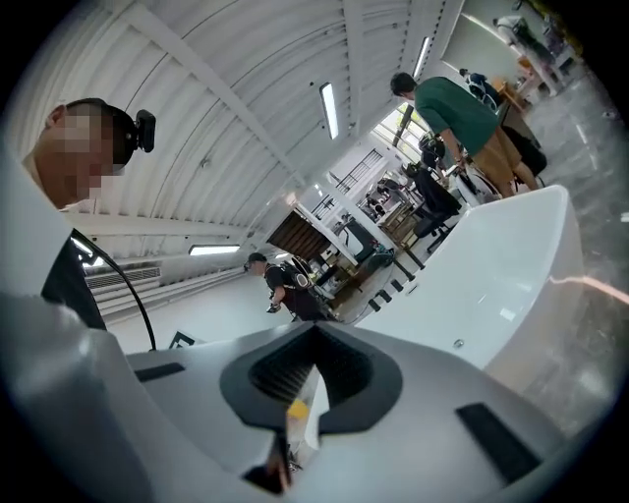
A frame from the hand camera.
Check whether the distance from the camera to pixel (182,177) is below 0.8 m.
No.

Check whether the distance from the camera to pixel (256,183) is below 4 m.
Yes.

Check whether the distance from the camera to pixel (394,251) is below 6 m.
Yes.

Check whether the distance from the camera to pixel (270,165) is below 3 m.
Yes.

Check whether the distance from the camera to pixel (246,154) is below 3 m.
Yes.

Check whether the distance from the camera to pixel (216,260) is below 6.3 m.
Yes.

